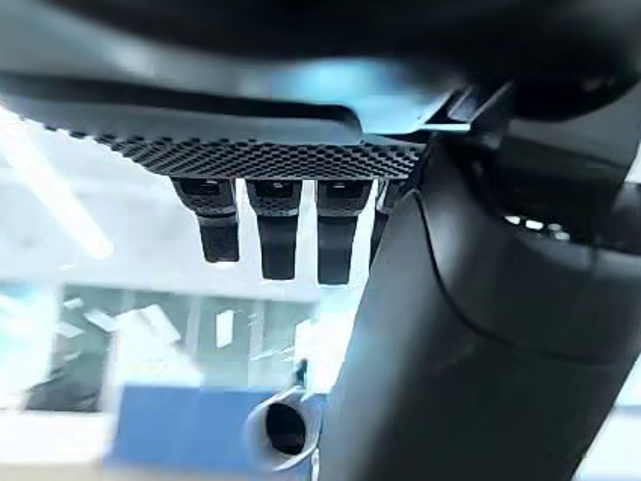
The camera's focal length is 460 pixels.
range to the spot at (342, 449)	83 mm
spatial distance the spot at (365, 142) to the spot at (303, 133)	15 mm
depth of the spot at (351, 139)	70 mm
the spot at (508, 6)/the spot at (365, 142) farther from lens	the spot at (365, 142)
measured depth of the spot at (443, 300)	65 mm
